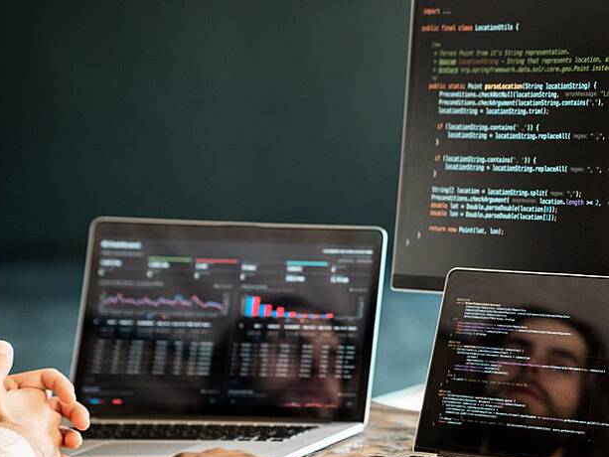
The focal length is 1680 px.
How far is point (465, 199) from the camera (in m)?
2.15
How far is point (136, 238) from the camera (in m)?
2.27
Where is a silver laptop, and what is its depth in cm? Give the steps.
Location: (225, 337)
Opposite edges: (75, 361), (378, 313)
Size in the image = √((378 − 75)² + (361 − 313)²) = 307 px
Real size ≈ 40.7 cm
Depth = focal length × real size ÷ size in the image = 1680 × 40.7 ÷ 307 = 222.7 cm
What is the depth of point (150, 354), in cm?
222.2
